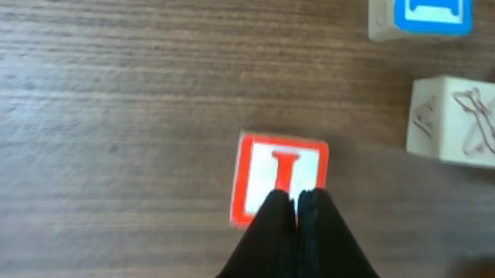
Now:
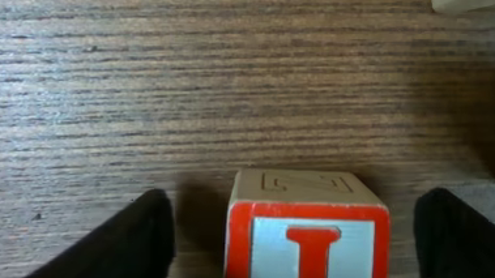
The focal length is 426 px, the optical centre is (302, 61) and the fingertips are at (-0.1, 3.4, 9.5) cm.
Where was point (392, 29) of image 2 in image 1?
[342, 49]
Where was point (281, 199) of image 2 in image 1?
[269, 135]
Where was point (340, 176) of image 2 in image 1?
[304, 136]
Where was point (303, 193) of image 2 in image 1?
[281, 135]
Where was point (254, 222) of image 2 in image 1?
[253, 146]
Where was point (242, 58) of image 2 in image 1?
[247, 60]
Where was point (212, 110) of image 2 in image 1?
[227, 91]
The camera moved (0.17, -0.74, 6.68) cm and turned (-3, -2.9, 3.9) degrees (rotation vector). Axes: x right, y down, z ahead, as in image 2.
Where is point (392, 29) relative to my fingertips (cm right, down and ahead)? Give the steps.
Match in image 1: (342, 49)
Lens distortion: small
With the camera's turn undone = (342, 49) rotated by (3, 2.9, -3.9) degrees = (362, 23)
Disparity in x = 362 - 392 = -30 px
Pixels from centre = 362 - 302 = 60 px
Depth = (focal length · move right - pixels from centre · move ahead) / disparity = (426 · 0.17 - 60 · 6.68) / (-30) = (72.42 - 400.8) / (-30) = -328.38 / (-30) = 10.9 cm
Right of the camera = (x - centre x) · depth / focal length = (392 - 302) · 10.9 / 426 = 2.3 cm
Down from the camera = (y - centre y) · depth / focal length = (29 - 61) · 10.9 / 426 = -0.8 cm
Offset = (right, down, depth) - fingertips = (2.3, -0.8, 10.9) - (-0.1, 3.4, 9.5) = (2.4, -4.2, 1.4) cm
Between the fingers? no
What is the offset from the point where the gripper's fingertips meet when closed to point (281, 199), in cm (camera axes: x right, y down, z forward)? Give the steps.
Match in image 1: (269, 135)
Lens distortion: small
With the camera's turn undone = (269, 135) rotated by (3, 2.9, -3.9) degrees = (295, 113)
Disparity in y = 113 - 199 = -86 px
Pixels from centre = 113 - 61 = 52 px
Depth = (focal length · move down - pixels from centre · move ahead) / disparity = (426 · (-0.74) - 52 · 6.68) / (-86) = (-315.24 - 347.36) / (-86) = -662.6 / (-86) = 7.7 cm
Right of the camera = (x - centre x) · depth / focal length = (281 - 302) · 7.7 / 426 = -0.4 cm
Down from the camera = (y - centre y) · depth / focal length = (199 - 61) · 7.7 / 426 = 2.5 cm
Offset = (right, down, depth) - fingertips = (-0.4, 2.5, 7.7) - (-0.1, 3.4, 9.5) = (-0.3, -0.9, -1.8) cm
Between the fingers? maybe
